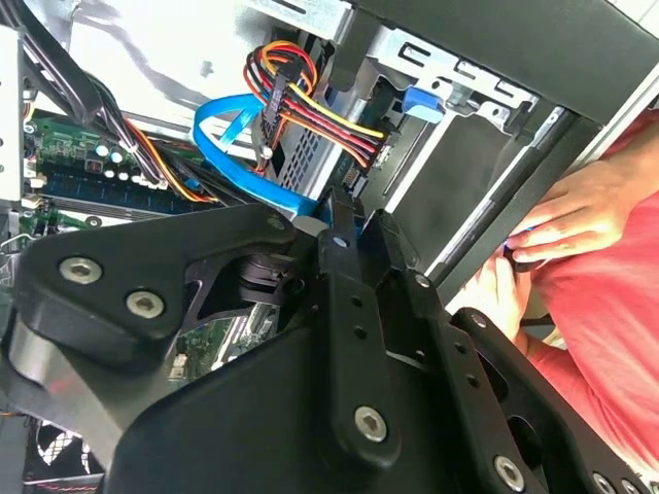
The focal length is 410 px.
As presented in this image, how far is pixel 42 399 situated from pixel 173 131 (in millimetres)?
269

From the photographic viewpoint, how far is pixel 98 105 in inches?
7.07

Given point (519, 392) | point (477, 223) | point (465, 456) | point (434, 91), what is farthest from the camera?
point (477, 223)

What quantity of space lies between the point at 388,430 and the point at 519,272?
0.475 metres

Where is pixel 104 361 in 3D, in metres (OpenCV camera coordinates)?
(-0.037, 0.020, 0.068)

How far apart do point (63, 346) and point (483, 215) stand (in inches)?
7.63

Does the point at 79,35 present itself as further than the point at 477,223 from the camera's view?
Yes

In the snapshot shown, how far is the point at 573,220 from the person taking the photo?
42.9 centimetres

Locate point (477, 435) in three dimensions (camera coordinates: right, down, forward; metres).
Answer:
(0.026, 0.034, 0.071)

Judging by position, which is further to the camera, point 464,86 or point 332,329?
point 464,86

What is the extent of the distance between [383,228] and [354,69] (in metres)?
0.057

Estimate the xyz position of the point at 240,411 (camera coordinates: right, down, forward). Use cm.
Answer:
(-1.4, 2.7, 6.5)

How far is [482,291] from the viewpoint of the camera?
0.504 metres

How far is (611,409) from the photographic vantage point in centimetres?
62.2

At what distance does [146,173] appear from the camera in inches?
10.03

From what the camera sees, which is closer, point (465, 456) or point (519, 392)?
point (465, 456)

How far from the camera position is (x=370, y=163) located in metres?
0.178

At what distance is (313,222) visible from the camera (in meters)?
0.134

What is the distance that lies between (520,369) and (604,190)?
426mm

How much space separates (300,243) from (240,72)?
0.722 ft

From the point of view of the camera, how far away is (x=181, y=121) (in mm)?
309

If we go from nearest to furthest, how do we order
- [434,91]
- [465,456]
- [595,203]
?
1. [465,456]
2. [434,91]
3. [595,203]

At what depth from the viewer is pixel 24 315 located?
6.6 cm
